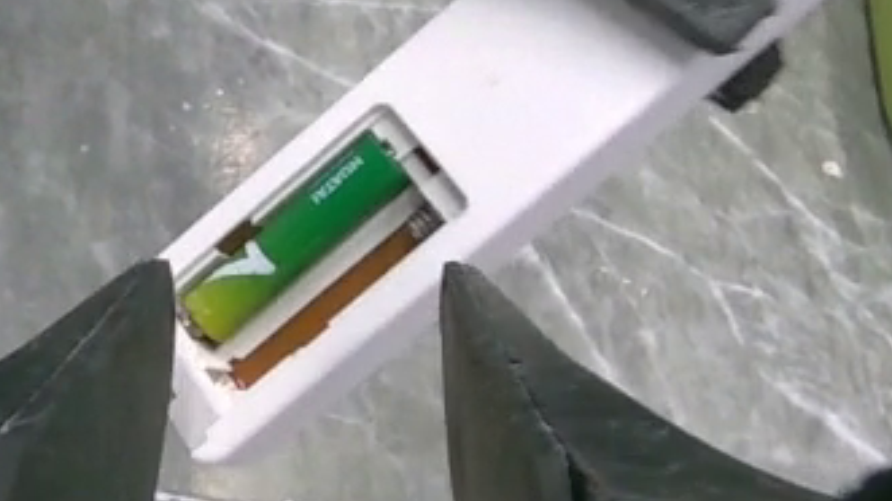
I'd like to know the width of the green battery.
My estimate is 1.1 centimetres.
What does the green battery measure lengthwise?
4.3 centimetres or so.
